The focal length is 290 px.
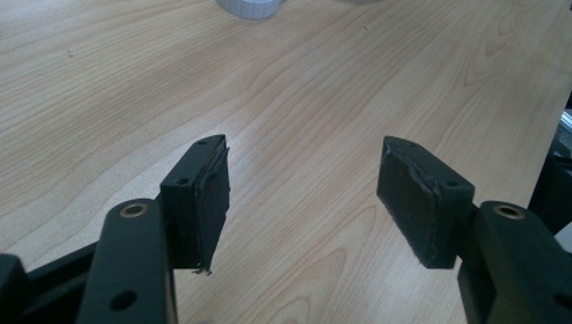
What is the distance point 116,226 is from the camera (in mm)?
68

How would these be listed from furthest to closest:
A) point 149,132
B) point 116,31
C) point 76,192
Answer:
point 116,31 > point 149,132 > point 76,192

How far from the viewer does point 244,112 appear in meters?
0.204

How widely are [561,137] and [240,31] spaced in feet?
1.163

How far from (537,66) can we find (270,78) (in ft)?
1.081

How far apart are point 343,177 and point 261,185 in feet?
0.194

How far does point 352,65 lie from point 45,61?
0.221m

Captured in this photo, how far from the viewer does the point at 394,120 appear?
0.789ft

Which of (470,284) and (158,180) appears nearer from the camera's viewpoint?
(470,284)

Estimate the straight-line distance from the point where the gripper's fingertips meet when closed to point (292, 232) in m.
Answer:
0.078

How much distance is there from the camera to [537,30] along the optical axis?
0.378m

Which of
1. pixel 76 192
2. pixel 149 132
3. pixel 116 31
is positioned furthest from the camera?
pixel 116 31

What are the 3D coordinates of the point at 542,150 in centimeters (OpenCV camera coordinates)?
(24.6, -1.1, 27.8)

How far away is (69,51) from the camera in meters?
0.187

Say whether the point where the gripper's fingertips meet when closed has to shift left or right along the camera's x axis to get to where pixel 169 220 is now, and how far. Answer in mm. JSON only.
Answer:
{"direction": "left", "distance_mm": 40}

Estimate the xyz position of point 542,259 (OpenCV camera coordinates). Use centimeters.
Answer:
(5.0, 1.9, 5.7)

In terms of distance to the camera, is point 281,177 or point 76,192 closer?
point 76,192

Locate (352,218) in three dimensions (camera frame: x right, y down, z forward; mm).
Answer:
(44, 37, 193)

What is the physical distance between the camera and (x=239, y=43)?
0.229 m

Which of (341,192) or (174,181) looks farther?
(341,192)

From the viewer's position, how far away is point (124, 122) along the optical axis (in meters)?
0.178

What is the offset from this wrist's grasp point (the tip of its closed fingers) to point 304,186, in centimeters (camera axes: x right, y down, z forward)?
(0.2, 1.4, 8.2)

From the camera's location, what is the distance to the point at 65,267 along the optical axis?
0.211 ft

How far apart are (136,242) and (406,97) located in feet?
0.814

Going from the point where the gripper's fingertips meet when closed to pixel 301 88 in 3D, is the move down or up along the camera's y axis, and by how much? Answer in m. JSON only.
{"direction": "up", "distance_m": 0.059}

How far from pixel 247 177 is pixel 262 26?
0.136 meters

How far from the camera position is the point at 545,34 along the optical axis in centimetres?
37.9
